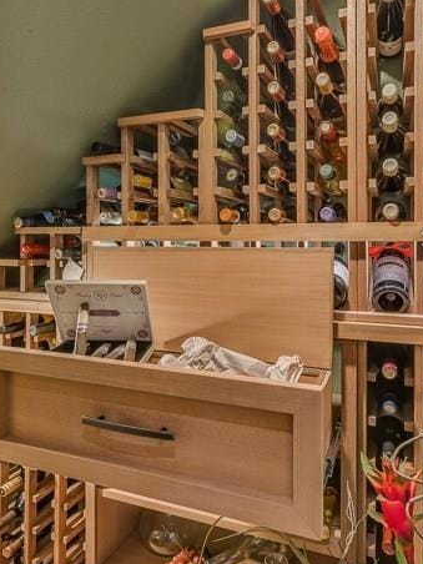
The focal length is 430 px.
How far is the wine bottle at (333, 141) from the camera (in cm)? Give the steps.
Endpoints: (324, 120), (336, 163)
True size ≈ 10.7 cm
Size in the image = √((336 - 324)² + (163 - 120)²) = 45 px
Depth = focal length · true size / size in the image = 430 · 10.7 / 45 = 102.2 cm
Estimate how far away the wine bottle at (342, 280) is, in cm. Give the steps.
Endpoints: (341, 242), (340, 309)
True size ≈ 14.3 cm
Size in the image = √((341 - 340)² + (309 - 242)²) = 67 px
Depth = focal length · true size / size in the image = 430 · 14.3 / 67 = 91.8 cm
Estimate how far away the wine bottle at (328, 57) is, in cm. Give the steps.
Endpoints: (322, 24), (335, 88)
True size ≈ 14.7 cm
Size in the image = √((335 - 322)² + (88 - 24)²) = 65 px
Depth = focal length · true size / size in the image = 430 · 14.7 / 65 = 97.2 cm
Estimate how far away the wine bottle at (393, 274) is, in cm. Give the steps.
Endpoints: (390, 243), (390, 313)
True size ≈ 14.4 cm
Size in the image = 313 - 243 = 70 px
Depth = focal length · true size / size in the image = 430 · 14.4 / 70 = 88.5 cm
